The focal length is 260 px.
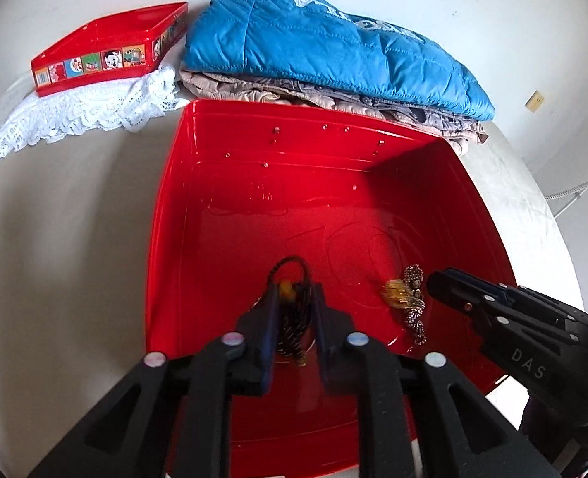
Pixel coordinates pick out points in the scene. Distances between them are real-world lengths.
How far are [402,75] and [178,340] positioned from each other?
354 mm

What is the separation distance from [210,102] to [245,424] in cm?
21.8

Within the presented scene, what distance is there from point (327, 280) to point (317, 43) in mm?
251

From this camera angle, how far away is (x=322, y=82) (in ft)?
0.810

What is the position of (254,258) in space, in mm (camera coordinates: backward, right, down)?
(-183, -29, 14)

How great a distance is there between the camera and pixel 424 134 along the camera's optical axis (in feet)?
0.697

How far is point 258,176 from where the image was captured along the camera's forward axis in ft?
0.721

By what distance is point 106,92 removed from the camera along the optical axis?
8.03 inches

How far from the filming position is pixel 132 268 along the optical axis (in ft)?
0.508

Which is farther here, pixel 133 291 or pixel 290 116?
pixel 290 116

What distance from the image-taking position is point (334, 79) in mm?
241

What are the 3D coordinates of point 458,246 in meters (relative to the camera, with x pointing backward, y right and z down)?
(-0.210, 0.159, 0.009)

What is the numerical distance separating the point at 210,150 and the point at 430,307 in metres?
0.234

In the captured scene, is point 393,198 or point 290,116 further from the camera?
point 393,198

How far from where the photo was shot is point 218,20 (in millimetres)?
198

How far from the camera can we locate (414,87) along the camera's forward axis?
0.827ft

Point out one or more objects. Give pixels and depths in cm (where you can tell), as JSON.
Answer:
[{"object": "folded blue jacket", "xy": [335, 49], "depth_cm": 22.8}, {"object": "small red tin", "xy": [106, 53]}, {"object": "black bead bracelet", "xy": [291, 323]}, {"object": "large red box", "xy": [210, 190], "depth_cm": 20.2}, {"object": "dark jewelled chain", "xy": [416, 311]}]

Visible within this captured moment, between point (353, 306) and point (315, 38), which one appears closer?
point (353, 306)
